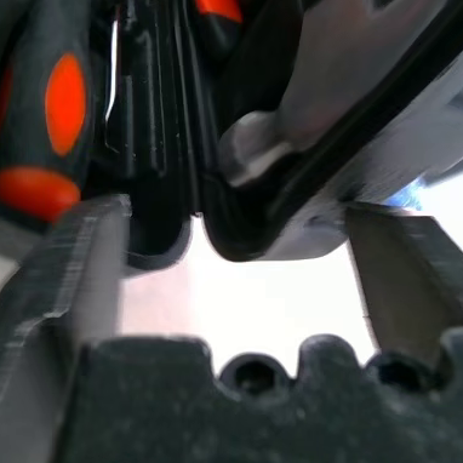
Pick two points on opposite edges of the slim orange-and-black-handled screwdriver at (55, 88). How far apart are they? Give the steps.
Actual span: about 2.6 cm
Opposite edges: (3, 80), (91, 95)
Apparent span = sqrt((91 - 3)^2 + (95 - 80)^2) = 89 px
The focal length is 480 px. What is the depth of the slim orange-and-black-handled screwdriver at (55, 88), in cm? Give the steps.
Distance from the camera = focal length * actual span / apparent span = 480 * 2.6 / 89 = 14.0 cm
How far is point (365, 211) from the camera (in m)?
0.098
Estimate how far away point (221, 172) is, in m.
0.149
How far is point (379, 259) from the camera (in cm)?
8.9
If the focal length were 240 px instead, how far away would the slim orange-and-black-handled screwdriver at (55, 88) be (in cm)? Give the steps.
Distance from the camera = focal length * actual span / apparent span = 240 * 2.6 / 89 = 7.0 cm
